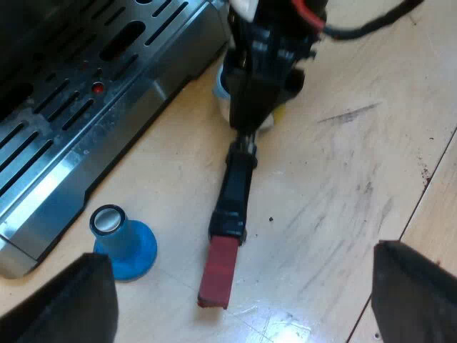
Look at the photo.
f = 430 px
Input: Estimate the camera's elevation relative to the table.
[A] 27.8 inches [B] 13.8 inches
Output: [B] 13.8 inches
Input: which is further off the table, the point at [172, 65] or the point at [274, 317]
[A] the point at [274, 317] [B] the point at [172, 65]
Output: [B] the point at [172, 65]
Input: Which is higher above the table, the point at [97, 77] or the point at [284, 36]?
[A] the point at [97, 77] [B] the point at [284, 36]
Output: [B] the point at [284, 36]
